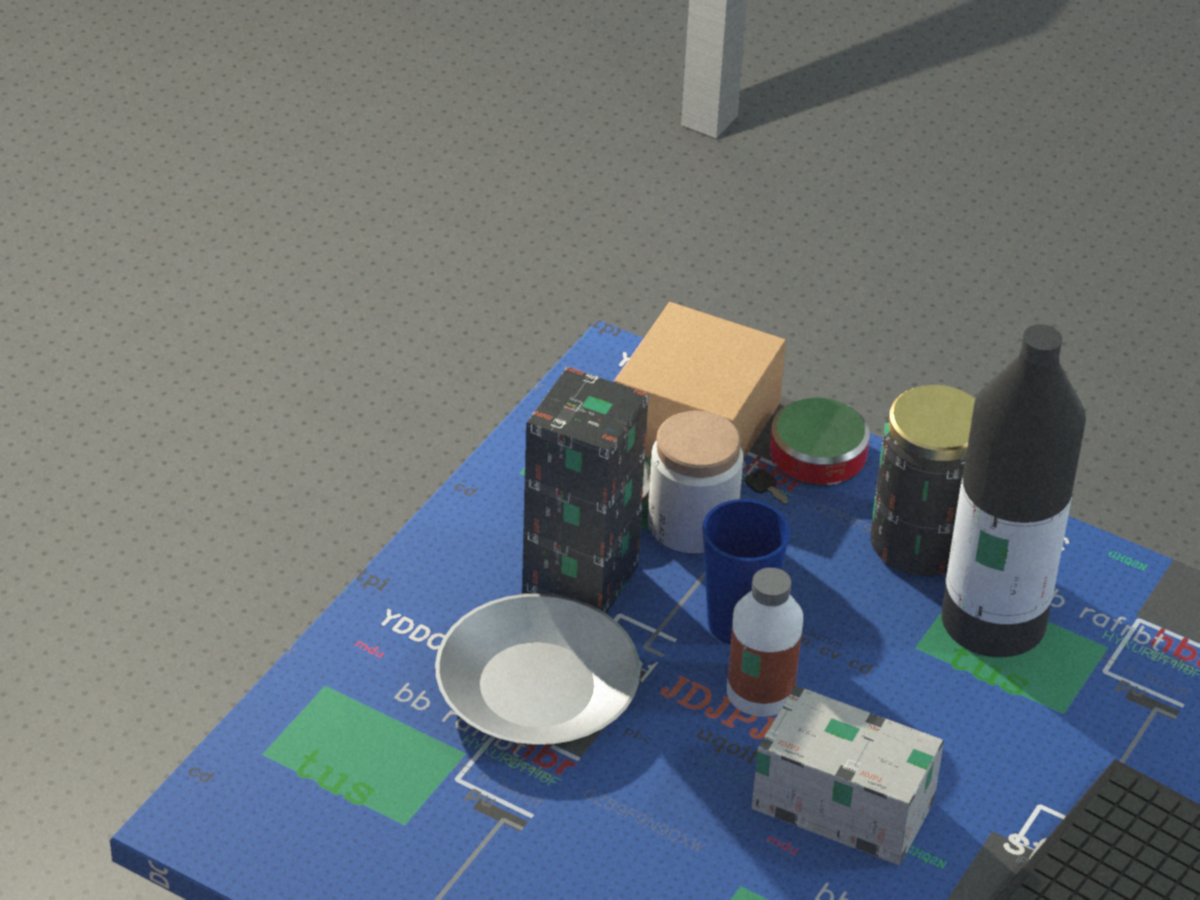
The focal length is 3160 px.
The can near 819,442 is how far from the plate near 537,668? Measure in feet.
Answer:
1.1
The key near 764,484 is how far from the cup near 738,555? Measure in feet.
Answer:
0.5
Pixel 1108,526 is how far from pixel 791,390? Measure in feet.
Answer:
1.4
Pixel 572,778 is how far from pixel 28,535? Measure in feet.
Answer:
4.5
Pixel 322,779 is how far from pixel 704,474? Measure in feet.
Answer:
1.3
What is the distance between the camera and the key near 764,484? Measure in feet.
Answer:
9.0
